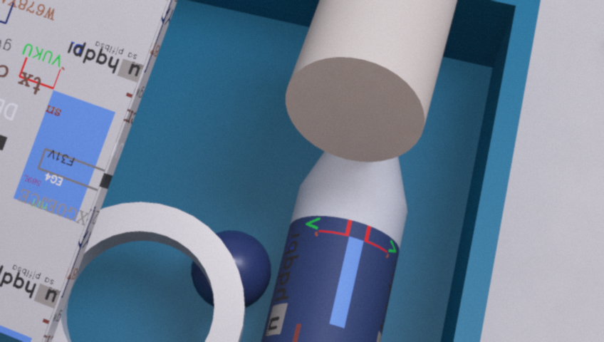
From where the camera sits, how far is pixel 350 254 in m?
0.67

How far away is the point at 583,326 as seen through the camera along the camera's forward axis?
0.73 m

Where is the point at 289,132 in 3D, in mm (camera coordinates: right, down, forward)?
(-7, -22, 766)

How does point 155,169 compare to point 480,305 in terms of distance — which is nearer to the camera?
point 480,305

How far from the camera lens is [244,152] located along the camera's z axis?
75.9 cm

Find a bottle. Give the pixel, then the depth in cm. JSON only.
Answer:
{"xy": [340, 254], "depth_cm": 67.3}

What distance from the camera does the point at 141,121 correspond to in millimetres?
764

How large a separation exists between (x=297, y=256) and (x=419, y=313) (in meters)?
0.09

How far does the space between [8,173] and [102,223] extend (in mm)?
53

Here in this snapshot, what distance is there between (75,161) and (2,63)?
0.209 ft

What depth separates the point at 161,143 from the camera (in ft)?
2.49

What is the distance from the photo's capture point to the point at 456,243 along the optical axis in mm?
743

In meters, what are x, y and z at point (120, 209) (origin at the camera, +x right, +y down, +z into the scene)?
(-0.092, 0.019, 0.668)

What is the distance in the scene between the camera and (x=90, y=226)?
645 millimetres

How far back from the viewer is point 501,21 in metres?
0.74

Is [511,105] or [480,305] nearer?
[480,305]

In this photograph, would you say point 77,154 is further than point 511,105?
No

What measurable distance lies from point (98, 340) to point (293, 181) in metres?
0.14
